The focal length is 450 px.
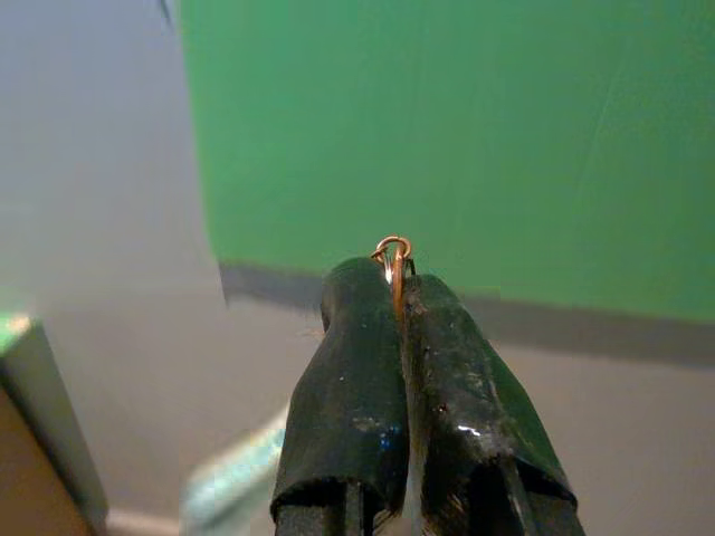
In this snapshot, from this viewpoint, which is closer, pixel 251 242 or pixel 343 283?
pixel 343 283

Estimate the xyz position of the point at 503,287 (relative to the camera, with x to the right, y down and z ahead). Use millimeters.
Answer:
(123, 19, 373)

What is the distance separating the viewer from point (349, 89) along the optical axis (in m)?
0.311

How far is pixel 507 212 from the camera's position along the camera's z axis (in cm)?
33.9

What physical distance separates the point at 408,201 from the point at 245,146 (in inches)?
5.19

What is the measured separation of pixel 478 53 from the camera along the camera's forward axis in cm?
28.7

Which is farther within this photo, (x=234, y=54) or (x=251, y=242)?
(x=251, y=242)

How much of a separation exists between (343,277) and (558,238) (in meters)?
0.300

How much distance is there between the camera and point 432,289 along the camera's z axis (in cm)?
8.1

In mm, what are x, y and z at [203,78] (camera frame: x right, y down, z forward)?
(-109, -134, 323)

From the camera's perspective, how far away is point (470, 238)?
1.166 feet

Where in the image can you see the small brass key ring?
(391, 249)

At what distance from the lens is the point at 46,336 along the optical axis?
20.32 inches

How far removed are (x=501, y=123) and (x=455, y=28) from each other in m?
0.069

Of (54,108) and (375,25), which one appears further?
(54,108)

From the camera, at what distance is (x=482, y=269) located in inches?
14.48

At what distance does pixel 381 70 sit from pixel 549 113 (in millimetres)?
116

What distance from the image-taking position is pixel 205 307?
1.472 ft
